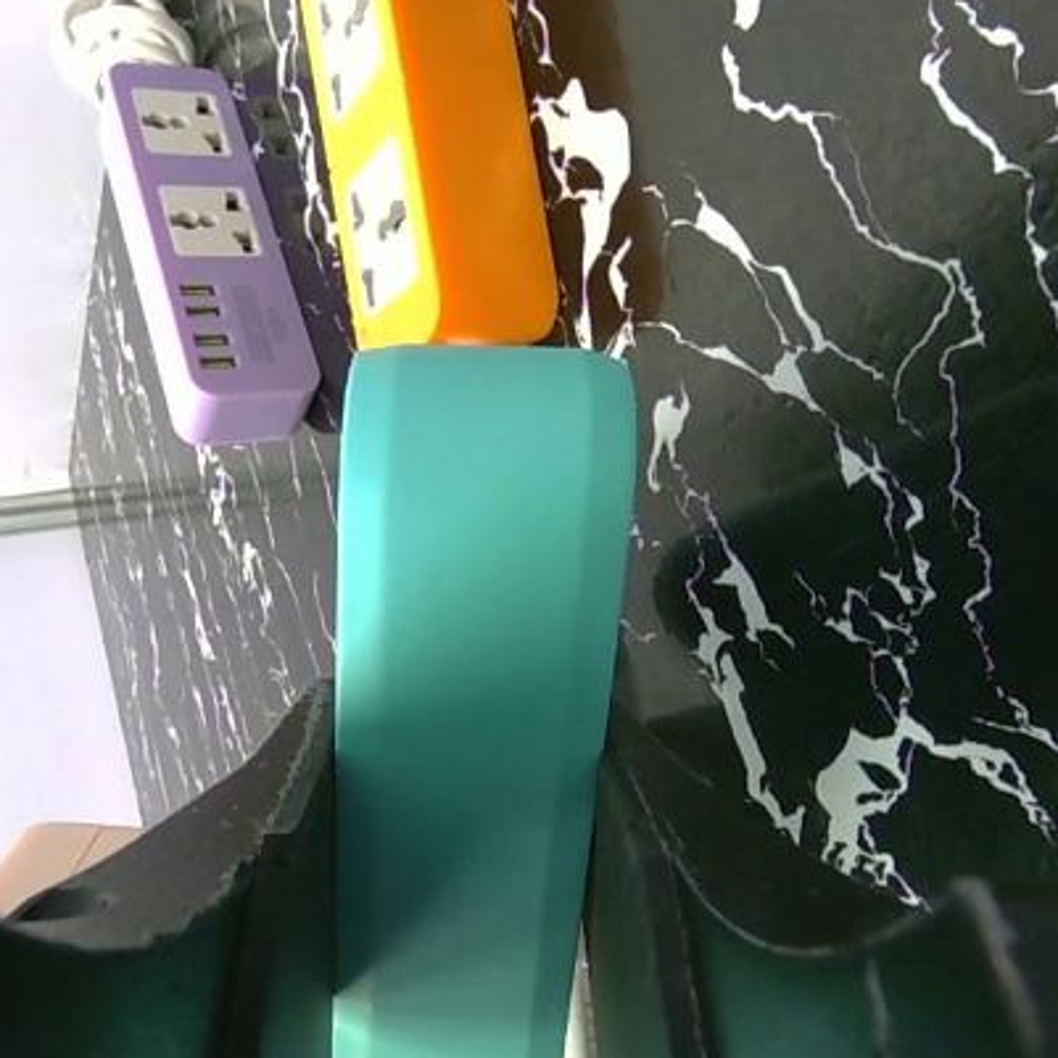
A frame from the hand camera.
Q1. Would the purple power strip at column 225, row 328 need a longer hook than the orange power strip at column 407, row 11 to pull it in to the camera?
A1. yes

Q2. A speaker who always confuses left and right asks for 'the right one' of the purple power strip at column 225, row 328 and the orange power strip at column 407, row 11 in this picture. Which do they actually want, the orange power strip at column 407, row 11 or the purple power strip at column 225, row 328?
A2. the purple power strip

Q3. The purple power strip at column 225, row 328 is not as close as the teal block at column 484, row 455 to which side edge of the photo, left or right?
A3. right

Q4. Plotting raw top-origin pixel (x, y) centers on a standard y-up chart, which point sits nearer the chart's bottom, the orange power strip at column 407, row 11 or the purple power strip at column 225, row 328?
A4. the orange power strip

Q5. Would the purple power strip at column 225, row 328 take up less of the picture if it were relocated to the teal block at column 484, row 455's position?
A5. no

